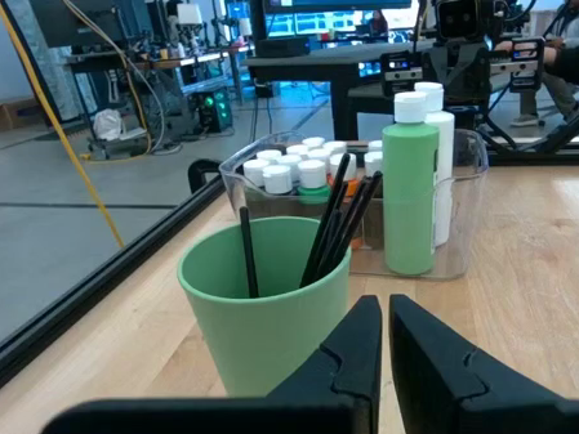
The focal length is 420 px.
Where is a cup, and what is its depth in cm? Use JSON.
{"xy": [264, 332], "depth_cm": 18.7}
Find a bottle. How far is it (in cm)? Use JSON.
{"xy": [410, 135], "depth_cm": 34.4}
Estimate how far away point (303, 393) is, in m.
0.059
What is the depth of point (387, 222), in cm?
38.1
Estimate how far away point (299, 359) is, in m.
0.199
